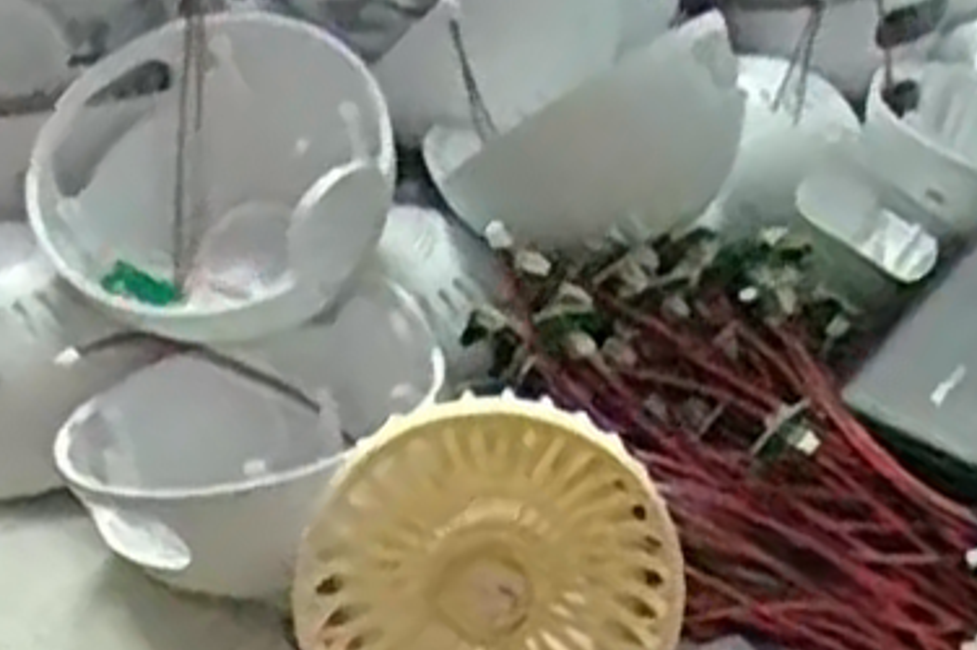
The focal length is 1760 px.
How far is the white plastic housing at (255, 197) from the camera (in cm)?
58.6
